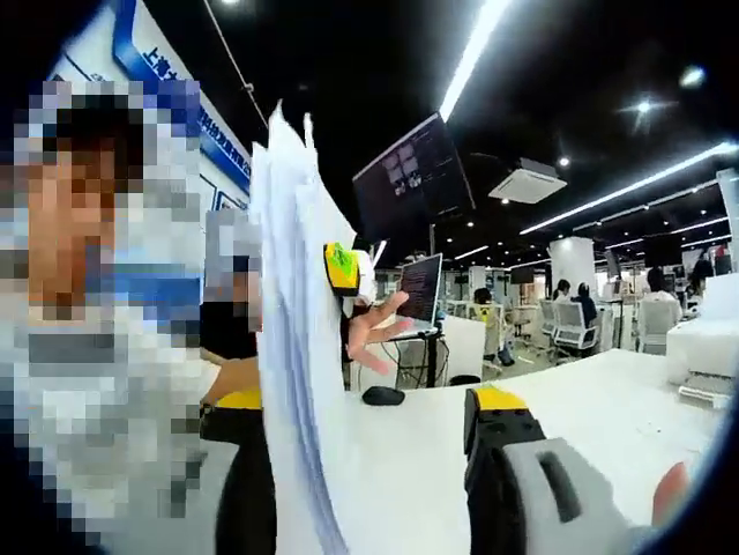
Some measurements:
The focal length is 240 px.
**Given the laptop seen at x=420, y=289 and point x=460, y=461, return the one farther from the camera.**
The laptop seen at x=420, y=289, it's more distant.

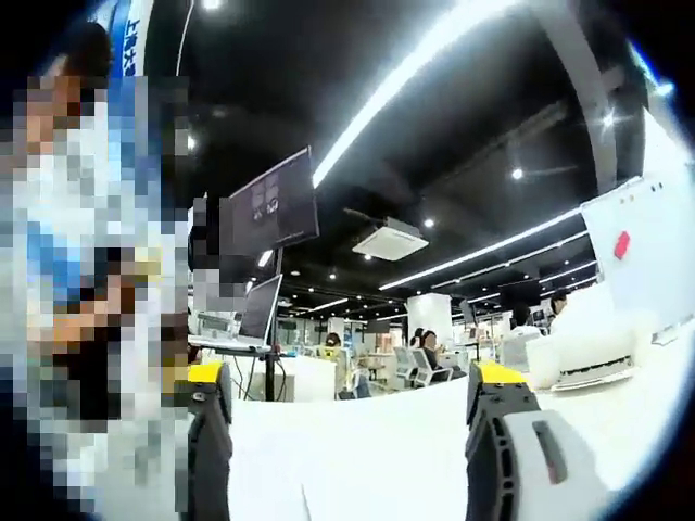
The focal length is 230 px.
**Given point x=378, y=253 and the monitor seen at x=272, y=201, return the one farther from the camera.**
Point x=378, y=253, it's more distant.

